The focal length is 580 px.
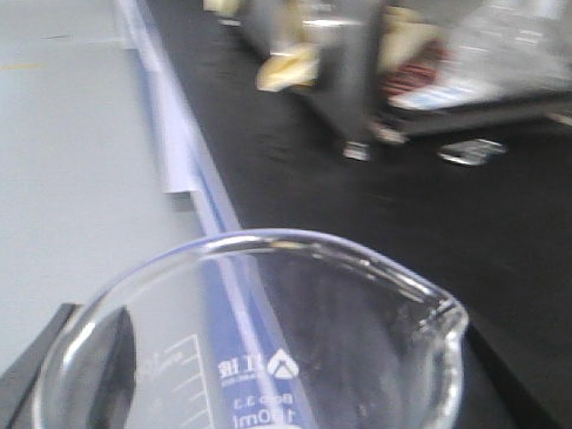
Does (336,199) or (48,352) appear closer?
(48,352)

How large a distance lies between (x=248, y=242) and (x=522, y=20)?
795 mm

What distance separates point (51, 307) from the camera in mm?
1519

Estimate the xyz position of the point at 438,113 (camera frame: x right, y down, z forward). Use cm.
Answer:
(20.5, -13.7, 78.6)

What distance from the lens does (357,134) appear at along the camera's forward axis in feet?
2.530

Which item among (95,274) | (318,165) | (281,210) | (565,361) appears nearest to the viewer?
(565,361)

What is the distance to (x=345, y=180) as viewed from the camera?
2.468 ft

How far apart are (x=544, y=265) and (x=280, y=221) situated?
286 mm

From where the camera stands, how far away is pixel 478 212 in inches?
27.87

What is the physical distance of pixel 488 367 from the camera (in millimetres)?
96

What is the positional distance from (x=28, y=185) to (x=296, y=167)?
159.2cm

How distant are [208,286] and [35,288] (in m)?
1.660

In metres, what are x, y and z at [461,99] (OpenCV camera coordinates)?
(0.242, -0.160, 0.811)

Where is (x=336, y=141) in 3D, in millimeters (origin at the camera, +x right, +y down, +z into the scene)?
(73, -105, 835)

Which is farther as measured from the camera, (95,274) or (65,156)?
(65,156)

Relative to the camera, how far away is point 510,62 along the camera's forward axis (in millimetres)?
824

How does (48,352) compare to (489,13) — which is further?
(489,13)

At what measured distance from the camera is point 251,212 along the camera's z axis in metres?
0.686

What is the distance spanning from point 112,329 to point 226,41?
114.0cm

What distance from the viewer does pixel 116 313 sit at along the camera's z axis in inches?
4.42

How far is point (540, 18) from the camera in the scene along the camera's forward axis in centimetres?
79.7

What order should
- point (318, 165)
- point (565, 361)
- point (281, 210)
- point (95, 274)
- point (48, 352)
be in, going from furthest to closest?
point (95, 274), point (318, 165), point (281, 210), point (565, 361), point (48, 352)

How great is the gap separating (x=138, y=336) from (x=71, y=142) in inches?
94.22
